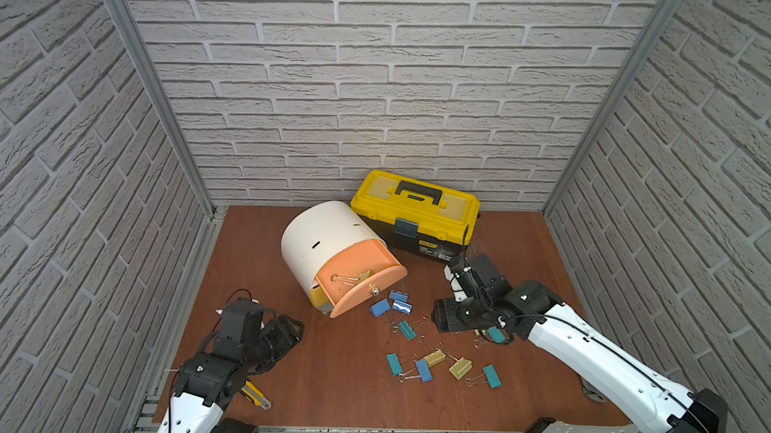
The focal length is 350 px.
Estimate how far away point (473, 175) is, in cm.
115.9
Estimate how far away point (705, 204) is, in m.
0.687
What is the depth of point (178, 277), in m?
1.084
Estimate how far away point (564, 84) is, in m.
0.925
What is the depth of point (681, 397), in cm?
41.8
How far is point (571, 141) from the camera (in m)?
1.056
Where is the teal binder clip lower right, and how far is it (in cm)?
(488, 375), 87.0 cm
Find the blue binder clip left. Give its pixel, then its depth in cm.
(382, 306), 98.2 cm
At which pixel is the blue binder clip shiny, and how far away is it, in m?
(403, 307), 0.980 m
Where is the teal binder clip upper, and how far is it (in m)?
(407, 329), 0.942 m
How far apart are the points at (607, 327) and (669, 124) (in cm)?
53.0
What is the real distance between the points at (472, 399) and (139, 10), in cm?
118.1
